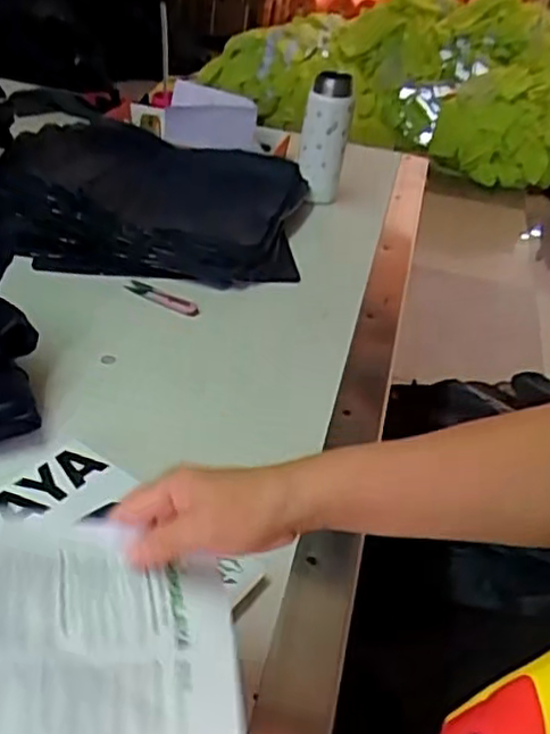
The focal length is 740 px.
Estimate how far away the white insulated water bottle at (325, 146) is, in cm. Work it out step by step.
Endpoints: (336, 71), (311, 202)
True size ≈ 21.3 cm
Size in pixels = √((336 − 311)² + (202 − 71)²) = 133 px
Depth = focal length × true size / size in pixels = 740 × 21.3 / 133 = 118.5 cm
